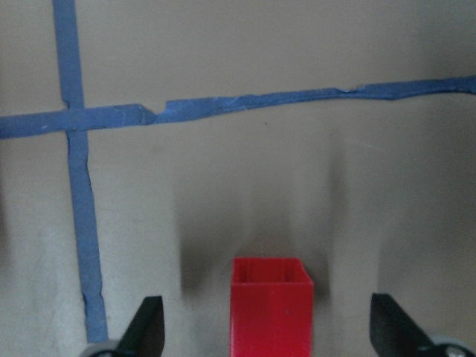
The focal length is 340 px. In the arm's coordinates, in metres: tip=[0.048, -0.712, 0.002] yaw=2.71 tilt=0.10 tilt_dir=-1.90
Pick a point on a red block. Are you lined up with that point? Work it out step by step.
Red block: pixel (271, 305)
Spot straight below the gripper: (265, 305)
Offset right in the image ≈ 0.001 m
Offset up in the image ≈ 0.010 m
Image right, in the arm's axes = (cos(yaw), sin(yaw)) = (cos(2.71), sin(2.71)) = (-0.908, 0.418)
Image up, in the arm's axes = (-sin(yaw), cos(yaw)) = (-0.418, -0.908)
Move = offset right × image right + offset up × image up = 0.001 × (-0.908, 0.418) + 0.010 × (-0.418, -0.908) = (-0.005, -0.009) m
Target = tip + move = (0.048, -0.712) + (-0.005, -0.009) = (0.043, -0.721) m
Length of the move = √((-0.005)² + (-0.009)²) = 0.010 m
Lined up (within 0.02 m)? 0.010 < 0.02, so yes
